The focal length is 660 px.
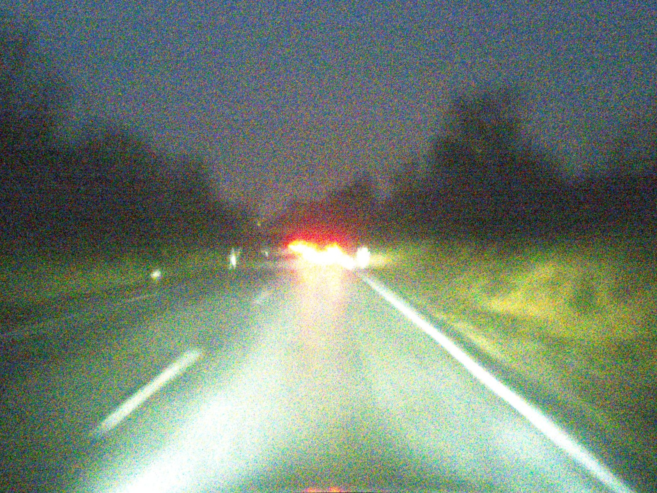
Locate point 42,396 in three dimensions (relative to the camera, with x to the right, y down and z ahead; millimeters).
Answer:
(-2888, 1444, 6746)

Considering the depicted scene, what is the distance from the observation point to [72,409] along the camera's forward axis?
20.6 ft

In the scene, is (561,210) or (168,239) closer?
(561,210)

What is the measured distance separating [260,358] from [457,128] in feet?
98.1

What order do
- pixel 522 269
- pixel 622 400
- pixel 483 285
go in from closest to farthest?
pixel 622 400 < pixel 522 269 < pixel 483 285

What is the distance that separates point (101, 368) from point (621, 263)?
480 inches

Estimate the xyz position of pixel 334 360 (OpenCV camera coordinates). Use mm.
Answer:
(80, 1405, 8619)

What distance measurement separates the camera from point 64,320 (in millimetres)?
14094

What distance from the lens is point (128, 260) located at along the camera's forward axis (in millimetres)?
36003

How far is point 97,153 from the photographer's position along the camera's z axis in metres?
36.2

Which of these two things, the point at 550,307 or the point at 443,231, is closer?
the point at 550,307

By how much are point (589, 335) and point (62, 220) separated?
73.6 ft

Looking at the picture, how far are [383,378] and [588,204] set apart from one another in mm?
14564

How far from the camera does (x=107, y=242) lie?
33.2 m

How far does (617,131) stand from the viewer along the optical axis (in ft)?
72.8

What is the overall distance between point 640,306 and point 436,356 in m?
5.72

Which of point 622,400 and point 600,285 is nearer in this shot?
point 622,400

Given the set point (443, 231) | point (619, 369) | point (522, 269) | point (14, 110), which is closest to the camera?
point (619, 369)

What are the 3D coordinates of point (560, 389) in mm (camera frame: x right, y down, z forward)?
(2527, 1480, 7188)

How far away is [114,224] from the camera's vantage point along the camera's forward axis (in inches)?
1356

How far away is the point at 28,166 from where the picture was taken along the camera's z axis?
1042 inches

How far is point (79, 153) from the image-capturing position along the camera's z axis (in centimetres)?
3424

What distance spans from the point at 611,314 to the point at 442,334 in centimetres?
417
